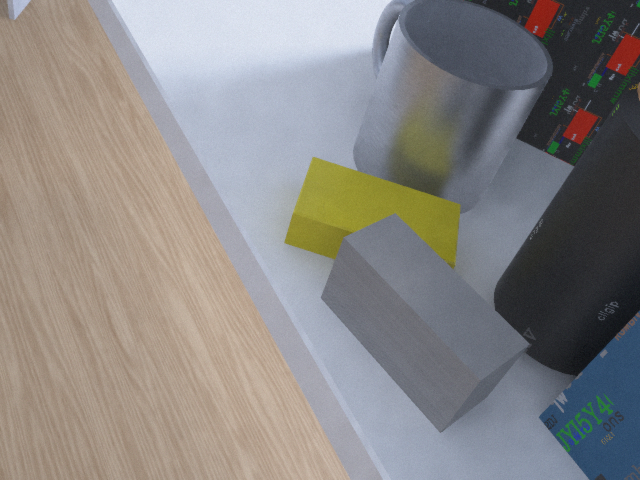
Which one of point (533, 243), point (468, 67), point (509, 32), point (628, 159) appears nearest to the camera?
point (628, 159)

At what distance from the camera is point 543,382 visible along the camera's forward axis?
31.7cm

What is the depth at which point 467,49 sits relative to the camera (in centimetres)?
38.9

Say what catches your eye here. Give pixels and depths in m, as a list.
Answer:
- block (364, 203): 0.337 m

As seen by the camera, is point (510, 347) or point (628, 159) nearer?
point (628, 159)

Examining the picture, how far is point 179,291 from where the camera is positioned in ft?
4.342

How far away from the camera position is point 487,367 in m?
0.261

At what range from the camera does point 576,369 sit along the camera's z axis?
1.027 ft

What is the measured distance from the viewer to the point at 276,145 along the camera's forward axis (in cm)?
38.7

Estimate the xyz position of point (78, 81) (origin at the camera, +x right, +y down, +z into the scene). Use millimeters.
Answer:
(-590, -387, 1675)

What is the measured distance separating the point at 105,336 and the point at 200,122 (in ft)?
3.029

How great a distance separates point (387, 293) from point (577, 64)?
21.4 cm

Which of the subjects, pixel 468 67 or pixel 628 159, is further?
pixel 468 67

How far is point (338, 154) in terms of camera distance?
0.395 meters

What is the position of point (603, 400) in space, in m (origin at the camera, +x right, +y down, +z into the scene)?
(0.112, 0.063, 0.270)

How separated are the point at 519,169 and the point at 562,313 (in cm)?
15.3

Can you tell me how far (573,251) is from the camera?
280mm

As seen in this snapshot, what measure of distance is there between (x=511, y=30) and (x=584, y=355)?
0.582ft
